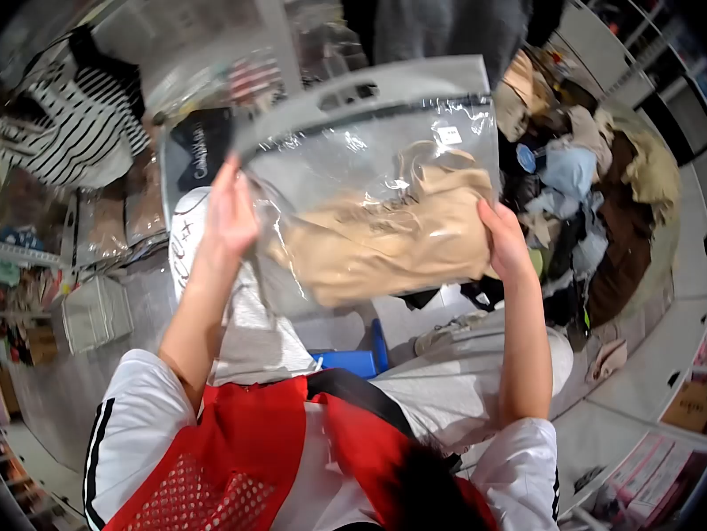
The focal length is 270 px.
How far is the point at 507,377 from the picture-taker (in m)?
0.30

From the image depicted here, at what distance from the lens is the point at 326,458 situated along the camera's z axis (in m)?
0.21

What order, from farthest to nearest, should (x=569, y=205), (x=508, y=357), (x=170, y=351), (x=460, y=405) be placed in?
(x=569, y=205)
(x=460, y=405)
(x=508, y=357)
(x=170, y=351)

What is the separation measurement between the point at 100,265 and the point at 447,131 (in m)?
0.96

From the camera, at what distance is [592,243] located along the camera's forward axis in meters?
0.51

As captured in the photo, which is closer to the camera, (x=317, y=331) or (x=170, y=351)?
(x=170, y=351)

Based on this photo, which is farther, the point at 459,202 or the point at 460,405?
the point at 460,405

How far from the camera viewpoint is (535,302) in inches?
11.36

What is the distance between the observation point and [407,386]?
41.3 cm

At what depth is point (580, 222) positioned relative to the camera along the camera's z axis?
20.32 inches

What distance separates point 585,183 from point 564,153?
0.09 meters

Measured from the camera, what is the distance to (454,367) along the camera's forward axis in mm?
405

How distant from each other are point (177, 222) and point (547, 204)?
0.79 metres

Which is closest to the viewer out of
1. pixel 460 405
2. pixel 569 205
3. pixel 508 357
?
pixel 508 357

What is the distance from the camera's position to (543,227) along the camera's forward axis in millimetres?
576

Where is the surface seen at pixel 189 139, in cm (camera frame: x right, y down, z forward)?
(-41.6, -32.1, 54.8)

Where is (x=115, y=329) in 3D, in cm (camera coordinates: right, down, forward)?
(-79.4, 21.5, 62.9)

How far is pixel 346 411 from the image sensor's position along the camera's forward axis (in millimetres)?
269

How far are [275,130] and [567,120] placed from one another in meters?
0.71

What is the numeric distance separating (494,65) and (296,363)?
66.1 cm

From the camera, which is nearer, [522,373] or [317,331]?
[522,373]

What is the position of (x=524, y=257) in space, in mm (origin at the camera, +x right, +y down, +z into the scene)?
(212, -10, 289)

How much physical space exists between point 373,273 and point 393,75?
235 mm
